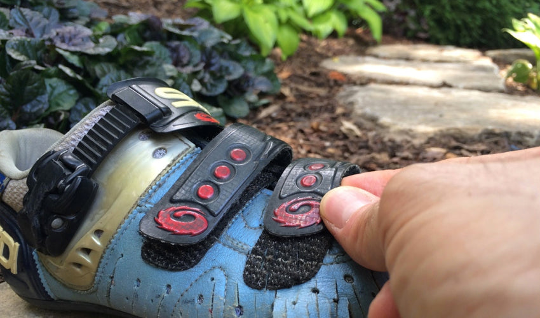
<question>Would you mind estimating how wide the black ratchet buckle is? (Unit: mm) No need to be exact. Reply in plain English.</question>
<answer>Best guess: 31 mm.</answer>
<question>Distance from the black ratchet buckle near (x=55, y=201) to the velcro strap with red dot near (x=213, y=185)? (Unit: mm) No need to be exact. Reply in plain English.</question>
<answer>They're about 78 mm apart.</answer>
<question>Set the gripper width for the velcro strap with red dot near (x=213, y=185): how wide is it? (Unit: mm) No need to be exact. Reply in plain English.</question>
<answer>It's about 29 mm across.</answer>
